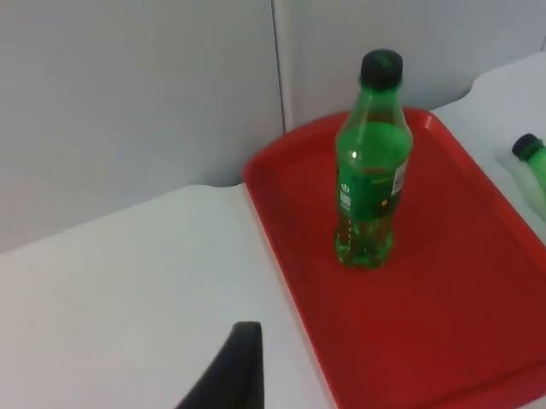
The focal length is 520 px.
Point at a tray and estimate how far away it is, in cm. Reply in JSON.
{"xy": [440, 328], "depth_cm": 49.4}
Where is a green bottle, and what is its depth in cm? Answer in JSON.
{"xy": [527, 148], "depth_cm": 58.1}
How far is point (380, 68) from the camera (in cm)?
36.5
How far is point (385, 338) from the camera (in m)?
0.49
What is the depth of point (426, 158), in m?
0.63
